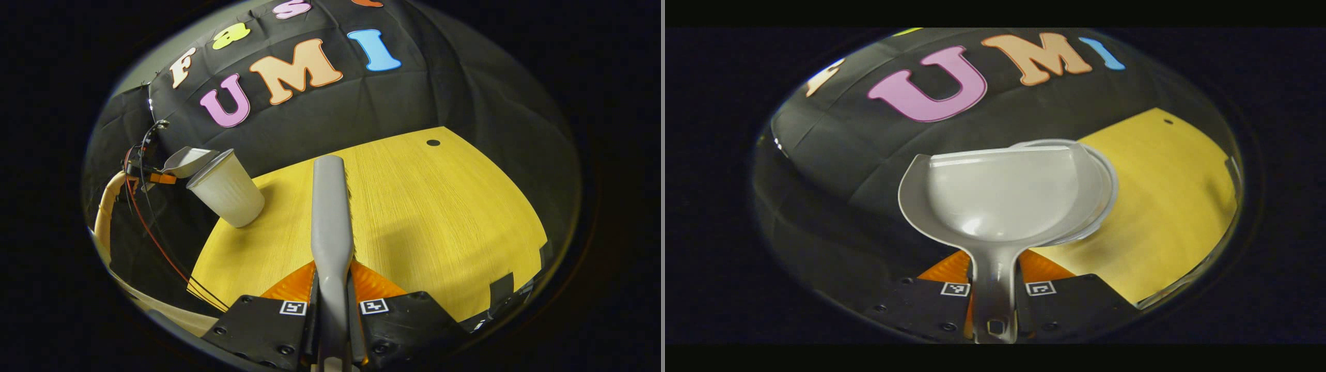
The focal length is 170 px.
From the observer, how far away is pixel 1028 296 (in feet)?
0.200

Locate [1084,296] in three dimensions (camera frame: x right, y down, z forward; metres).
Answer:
(0.043, 0.058, 0.053)

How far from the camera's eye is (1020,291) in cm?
6.6

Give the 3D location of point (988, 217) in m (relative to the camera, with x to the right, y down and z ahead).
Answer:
(-0.006, 0.032, 0.159)

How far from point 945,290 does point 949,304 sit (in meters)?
0.012

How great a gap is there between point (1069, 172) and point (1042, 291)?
146mm

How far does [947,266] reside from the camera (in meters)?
0.094

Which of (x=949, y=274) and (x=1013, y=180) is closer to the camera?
(x=949, y=274)

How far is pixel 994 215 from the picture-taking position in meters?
0.160

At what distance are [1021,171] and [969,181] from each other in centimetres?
5.8

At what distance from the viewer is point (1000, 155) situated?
0.188m

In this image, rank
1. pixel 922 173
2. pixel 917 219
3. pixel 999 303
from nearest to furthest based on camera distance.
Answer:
pixel 999 303, pixel 917 219, pixel 922 173

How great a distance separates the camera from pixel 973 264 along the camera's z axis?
10.0 cm

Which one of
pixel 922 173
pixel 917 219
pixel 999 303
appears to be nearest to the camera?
pixel 999 303

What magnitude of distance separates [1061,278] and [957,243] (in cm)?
8.1

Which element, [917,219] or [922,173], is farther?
[922,173]

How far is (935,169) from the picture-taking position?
193 mm

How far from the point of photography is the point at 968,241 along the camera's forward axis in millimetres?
135

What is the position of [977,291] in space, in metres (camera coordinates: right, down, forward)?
(-0.011, 0.077, 0.091)

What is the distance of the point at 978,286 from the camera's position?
93mm

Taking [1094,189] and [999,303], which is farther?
[1094,189]

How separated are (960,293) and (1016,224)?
0.327 feet
